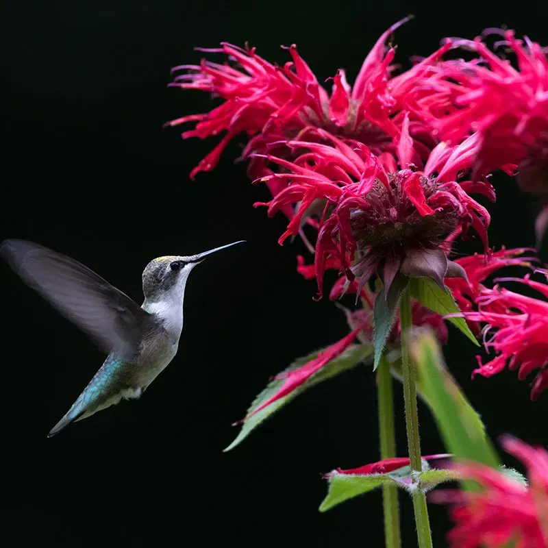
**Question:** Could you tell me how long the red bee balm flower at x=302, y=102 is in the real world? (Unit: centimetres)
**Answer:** About 8.0 centimetres

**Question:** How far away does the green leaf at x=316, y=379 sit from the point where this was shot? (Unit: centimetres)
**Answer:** About 38.5 centimetres

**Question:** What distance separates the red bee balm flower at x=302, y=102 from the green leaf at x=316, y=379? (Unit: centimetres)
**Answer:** About 8.1 centimetres

